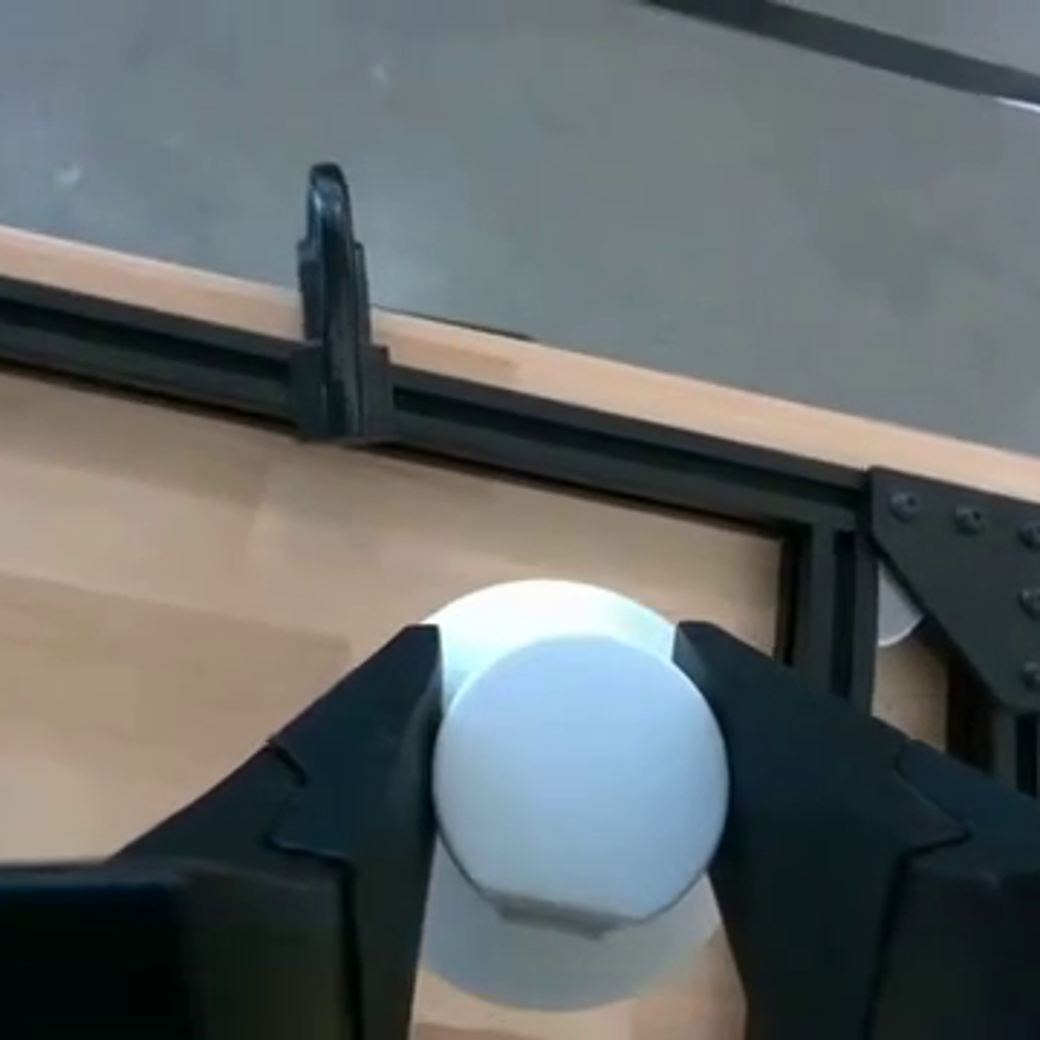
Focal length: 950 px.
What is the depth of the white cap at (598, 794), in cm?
8.5
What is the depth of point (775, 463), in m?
0.27
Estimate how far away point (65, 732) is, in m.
0.23
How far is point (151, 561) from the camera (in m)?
0.25
